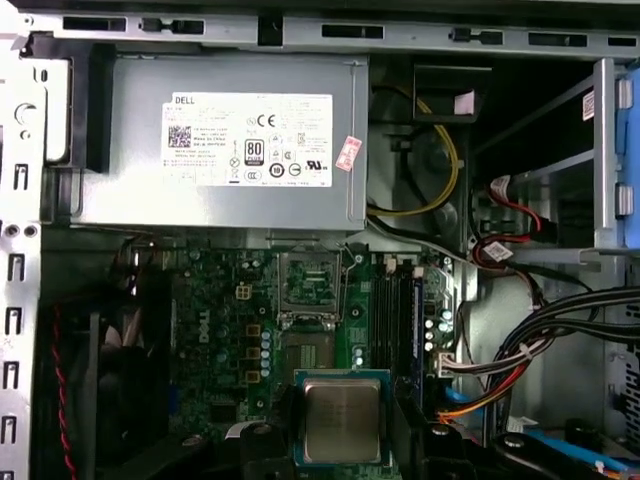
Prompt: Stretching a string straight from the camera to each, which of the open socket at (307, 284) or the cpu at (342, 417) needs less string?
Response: The cpu

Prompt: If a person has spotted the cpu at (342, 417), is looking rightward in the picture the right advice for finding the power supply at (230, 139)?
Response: No

